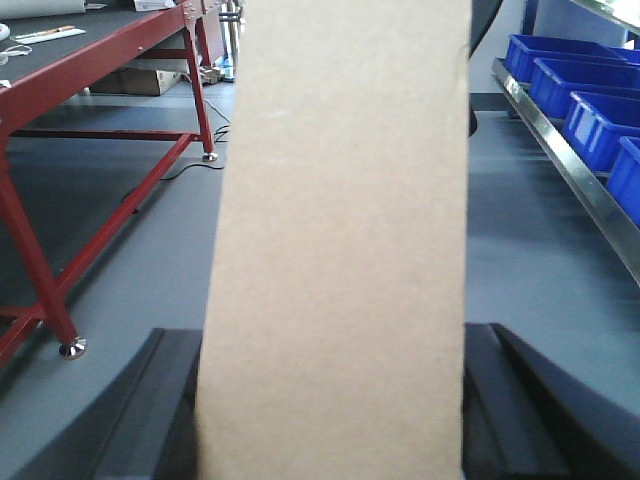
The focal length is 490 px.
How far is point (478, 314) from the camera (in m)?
1.572
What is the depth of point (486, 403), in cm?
8.0
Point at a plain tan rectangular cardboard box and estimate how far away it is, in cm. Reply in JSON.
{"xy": [340, 200], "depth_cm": 8.6}
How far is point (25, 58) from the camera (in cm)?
140.7
